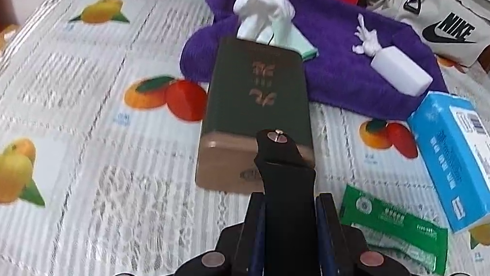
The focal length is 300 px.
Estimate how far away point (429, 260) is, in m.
0.24
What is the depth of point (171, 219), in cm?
20.0
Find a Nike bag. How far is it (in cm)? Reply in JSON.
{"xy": [436, 6], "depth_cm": 46.9}
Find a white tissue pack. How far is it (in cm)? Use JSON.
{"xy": [400, 70], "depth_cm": 38.3}
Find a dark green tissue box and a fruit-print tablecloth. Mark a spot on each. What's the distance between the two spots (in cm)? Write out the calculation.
Dark green tissue box: pixel (256, 99), depth: about 21.7 cm
Fruit-print tablecloth: pixel (50, 128), depth: about 20.1 cm
Gap across the image: about 18.7 cm
Depth gap = 21.7 - 20.1 = 1.6 cm
Distance = sqrt(gap across the image^2 + depth gap^2) = sqrt(18.7^2 + 1.6^2) = 18.8 cm
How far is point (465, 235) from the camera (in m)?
0.28
